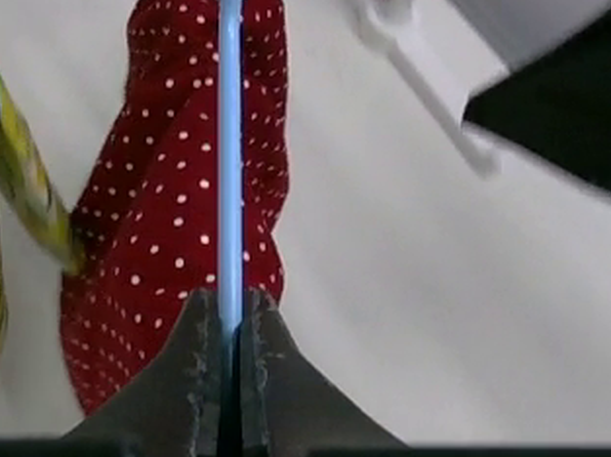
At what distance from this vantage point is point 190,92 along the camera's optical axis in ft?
1.02

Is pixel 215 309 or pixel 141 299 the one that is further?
pixel 141 299

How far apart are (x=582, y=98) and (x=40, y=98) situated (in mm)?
511

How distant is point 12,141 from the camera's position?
24.7 centimetres

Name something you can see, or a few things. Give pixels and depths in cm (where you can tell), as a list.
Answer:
- cloth (180,176): 27.3 cm
- blue hanger (231,38)

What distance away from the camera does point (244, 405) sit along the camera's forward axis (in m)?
0.09

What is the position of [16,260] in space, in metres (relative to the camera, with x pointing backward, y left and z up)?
(-0.563, 0.219, -0.023)

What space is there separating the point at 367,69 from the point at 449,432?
34.9 cm

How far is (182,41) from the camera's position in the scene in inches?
12.83

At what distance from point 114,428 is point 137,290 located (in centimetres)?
17.4

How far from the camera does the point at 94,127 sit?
64.3cm

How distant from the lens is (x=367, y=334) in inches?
23.51

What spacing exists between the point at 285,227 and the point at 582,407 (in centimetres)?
26.9

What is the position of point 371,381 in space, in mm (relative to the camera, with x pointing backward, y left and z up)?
(-577, -48, -112)

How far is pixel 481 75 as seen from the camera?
30.06 inches

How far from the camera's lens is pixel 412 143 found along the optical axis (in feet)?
2.31

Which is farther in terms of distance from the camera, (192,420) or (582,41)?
(582,41)

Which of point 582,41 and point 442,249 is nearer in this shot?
point 582,41
